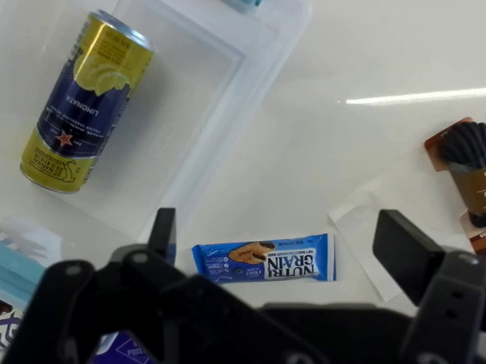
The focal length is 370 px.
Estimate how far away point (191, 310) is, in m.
0.085
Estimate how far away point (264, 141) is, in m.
0.351
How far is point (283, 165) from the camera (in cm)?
35.6
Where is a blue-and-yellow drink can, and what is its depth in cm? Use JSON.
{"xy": [111, 56], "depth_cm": 28.1}
